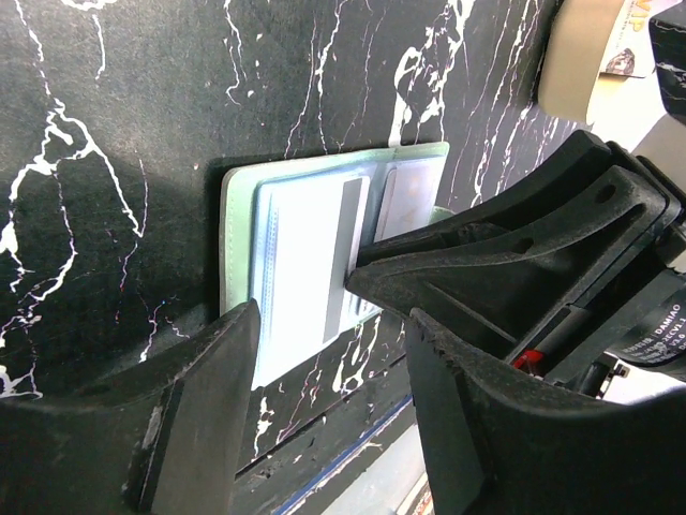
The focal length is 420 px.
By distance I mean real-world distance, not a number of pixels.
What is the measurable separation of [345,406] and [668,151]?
236 mm

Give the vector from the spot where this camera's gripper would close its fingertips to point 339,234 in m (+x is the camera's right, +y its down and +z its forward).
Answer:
(0.003, -0.030, 0.035)

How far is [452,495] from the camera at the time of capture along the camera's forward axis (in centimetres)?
8.8

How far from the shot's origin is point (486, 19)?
0.765ft

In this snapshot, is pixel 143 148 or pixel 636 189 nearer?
pixel 143 148

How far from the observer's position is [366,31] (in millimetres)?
163

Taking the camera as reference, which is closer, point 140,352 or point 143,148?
point 143,148

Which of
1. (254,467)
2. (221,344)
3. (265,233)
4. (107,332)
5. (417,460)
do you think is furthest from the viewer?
(417,460)

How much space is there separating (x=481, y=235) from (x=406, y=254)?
3.3cm

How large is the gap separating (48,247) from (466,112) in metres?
0.236

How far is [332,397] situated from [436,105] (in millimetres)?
187

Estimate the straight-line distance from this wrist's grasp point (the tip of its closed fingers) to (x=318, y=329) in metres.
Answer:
0.056

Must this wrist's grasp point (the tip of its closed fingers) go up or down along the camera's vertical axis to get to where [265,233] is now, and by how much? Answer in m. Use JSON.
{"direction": "up", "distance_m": 0.029}

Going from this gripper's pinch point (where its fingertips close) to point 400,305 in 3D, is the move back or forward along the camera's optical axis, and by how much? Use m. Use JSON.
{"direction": "forward", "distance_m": 0.051}

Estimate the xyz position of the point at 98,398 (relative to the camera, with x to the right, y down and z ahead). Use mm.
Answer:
(-38, 22, 67)

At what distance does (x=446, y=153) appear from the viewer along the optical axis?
243 millimetres

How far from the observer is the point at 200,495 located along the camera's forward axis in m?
0.088

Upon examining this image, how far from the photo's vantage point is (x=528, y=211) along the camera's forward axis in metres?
0.177

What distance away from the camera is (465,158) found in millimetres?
287

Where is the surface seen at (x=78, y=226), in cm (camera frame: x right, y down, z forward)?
(-6.7, -0.9, 10.9)

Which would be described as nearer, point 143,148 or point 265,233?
point 143,148

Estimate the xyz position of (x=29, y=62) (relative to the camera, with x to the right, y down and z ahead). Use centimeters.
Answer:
(-6.5, -4.2, 8.8)

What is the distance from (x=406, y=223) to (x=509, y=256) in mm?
78

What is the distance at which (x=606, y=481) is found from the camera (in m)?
0.044

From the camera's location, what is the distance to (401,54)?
0.186 meters

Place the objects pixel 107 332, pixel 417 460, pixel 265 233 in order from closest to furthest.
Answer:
pixel 107 332 → pixel 265 233 → pixel 417 460

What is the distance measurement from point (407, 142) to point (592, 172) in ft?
0.288
